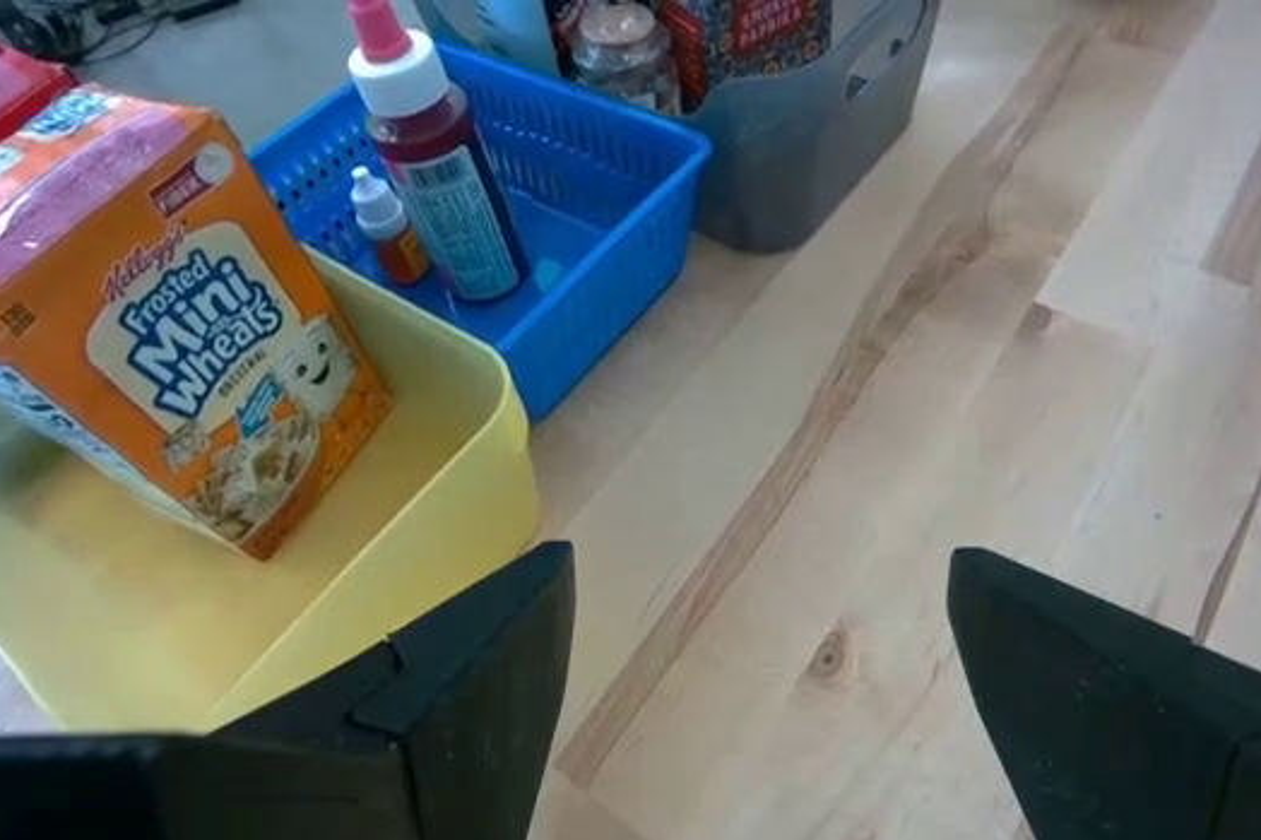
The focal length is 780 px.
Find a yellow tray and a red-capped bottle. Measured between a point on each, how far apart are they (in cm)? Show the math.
Yellow tray: pixel (152, 634), depth ≈ 24.5 cm
Red-capped bottle: pixel (422, 128), depth ≈ 24.7 cm
Difference across the image ≈ 18.2 cm
Depth difference = 24.7 - 24.5 = 0.2 cm
Total distance = sqrt(difference across the image^2 + depth difference^2) = sqrt(18.2^2 + 0.2^2) = 18.2 cm
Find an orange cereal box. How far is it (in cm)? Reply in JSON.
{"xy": [126, 309], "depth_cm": 18.4}
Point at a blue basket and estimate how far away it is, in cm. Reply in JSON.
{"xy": [598, 164], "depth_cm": 29.8}
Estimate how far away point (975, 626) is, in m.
0.10
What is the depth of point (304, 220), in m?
0.30
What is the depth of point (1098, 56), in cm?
35.7
